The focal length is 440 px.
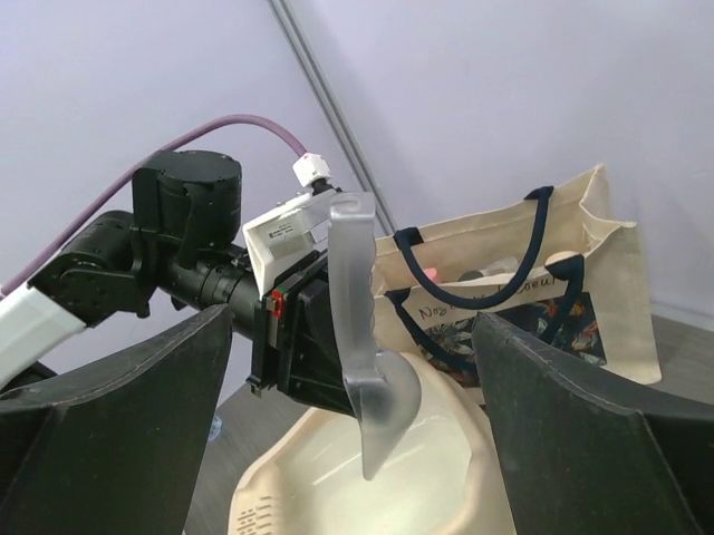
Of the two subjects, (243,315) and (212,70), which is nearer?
(243,315)

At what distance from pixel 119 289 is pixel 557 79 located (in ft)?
1.804

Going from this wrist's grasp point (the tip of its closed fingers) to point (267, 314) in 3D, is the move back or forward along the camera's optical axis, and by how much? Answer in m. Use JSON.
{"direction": "forward", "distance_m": 0.138}

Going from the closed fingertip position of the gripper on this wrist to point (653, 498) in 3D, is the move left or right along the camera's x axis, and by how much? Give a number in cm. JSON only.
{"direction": "right", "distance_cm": 4.5}

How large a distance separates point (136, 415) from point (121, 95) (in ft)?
2.705

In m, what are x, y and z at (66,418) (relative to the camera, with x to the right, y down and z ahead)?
(-0.044, 0.023, 0.065)

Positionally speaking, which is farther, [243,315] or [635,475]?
[243,315]

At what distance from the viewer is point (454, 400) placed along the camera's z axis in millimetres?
499

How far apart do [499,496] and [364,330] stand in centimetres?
29.4

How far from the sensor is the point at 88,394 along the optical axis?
0.074 meters

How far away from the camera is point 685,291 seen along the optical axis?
610 mm

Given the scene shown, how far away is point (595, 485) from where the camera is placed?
7.3 centimetres

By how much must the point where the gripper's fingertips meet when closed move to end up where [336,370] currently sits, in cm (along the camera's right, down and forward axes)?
(-1.3, 5.5, 16.0)

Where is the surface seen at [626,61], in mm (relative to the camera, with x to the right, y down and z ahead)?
(297, -228, 479)

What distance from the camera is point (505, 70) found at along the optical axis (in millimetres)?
597

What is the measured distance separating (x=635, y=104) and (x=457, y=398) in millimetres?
398

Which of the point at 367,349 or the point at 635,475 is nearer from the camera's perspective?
the point at 635,475

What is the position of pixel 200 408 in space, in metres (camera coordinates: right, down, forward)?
(-0.044, 0.039, 0.120)

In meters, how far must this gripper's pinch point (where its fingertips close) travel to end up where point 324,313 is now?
0.146

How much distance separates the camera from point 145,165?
0.923 ft

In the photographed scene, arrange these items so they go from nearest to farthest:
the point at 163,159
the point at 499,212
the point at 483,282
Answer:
1. the point at 163,159
2. the point at 483,282
3. the point at 499,212

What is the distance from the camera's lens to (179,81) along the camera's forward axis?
0.793 meters

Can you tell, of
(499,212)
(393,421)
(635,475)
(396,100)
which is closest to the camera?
(635,475)

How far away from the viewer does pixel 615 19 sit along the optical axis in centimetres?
46.1

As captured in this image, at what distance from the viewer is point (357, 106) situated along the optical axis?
0.910 m

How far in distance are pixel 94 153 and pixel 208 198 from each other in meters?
0.602

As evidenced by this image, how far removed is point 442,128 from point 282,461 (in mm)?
595
